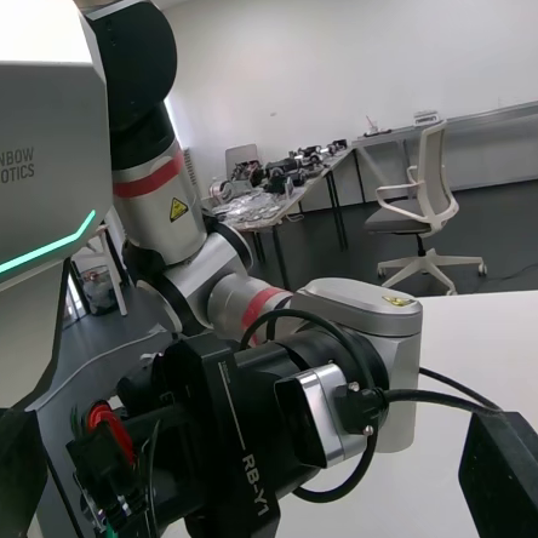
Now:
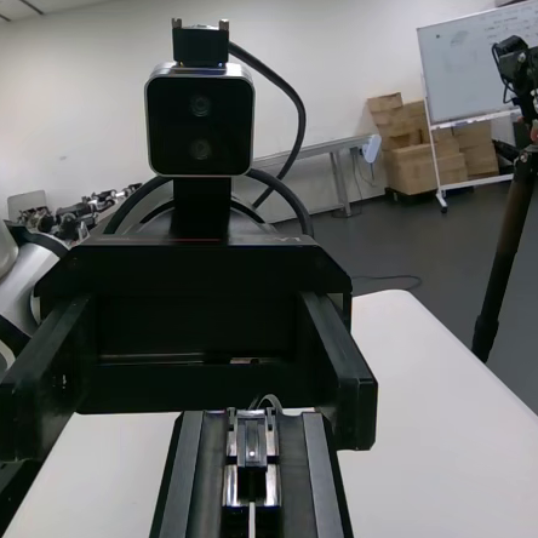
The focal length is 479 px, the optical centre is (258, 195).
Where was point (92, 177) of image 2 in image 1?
[300, 132]
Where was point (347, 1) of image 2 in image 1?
out of view
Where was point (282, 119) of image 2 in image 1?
[505, 70]
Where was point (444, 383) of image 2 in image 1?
out of view
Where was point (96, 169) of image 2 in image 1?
[303, 125]
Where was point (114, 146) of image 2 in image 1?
[321, 102]
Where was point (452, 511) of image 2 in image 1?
out of view
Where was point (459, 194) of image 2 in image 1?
out of view
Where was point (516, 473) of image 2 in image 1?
out of view
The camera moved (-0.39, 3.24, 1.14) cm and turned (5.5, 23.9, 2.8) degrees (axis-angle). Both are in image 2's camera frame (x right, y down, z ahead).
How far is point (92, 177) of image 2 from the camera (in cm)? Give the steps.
Same point in image 1: (300, 132)
Lens distortion: small
Corrected for the turn = (300, 132) rotated by (-5.5, -23.9, -2.8) degrees = (92, 180)
Shift in y = 180 - 177 = 3 px, too small to triangulate
Depth ≈ 456.6 cm
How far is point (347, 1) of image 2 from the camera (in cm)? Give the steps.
Same point in image 1: out of view, so can't triangulate
Depth ≈ 452.3 cm
